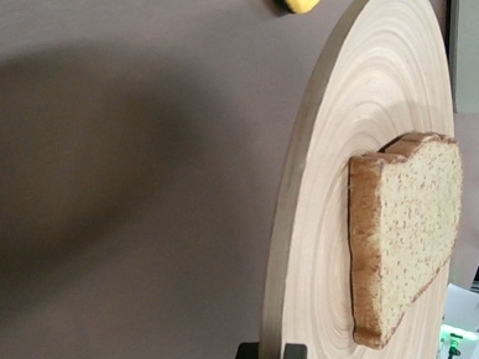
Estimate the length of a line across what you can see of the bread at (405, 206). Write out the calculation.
True size ≈ 10.3 cm
Edges: (405, 135), (405, 308)
Size in pixels = 308 - 135 = 173 px
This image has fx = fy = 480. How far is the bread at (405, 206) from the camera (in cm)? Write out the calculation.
Depth = focal length · true size / size in pixels = 480 · 10.3 / 173 = 28.6 cm
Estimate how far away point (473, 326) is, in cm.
104.6
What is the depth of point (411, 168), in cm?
26.7
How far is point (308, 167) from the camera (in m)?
0.161
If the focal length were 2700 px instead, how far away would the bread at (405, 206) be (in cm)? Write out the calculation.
Depth = focal length · true size / size in pixels = 2700 · 10.3 / 173 = 160.8 cm
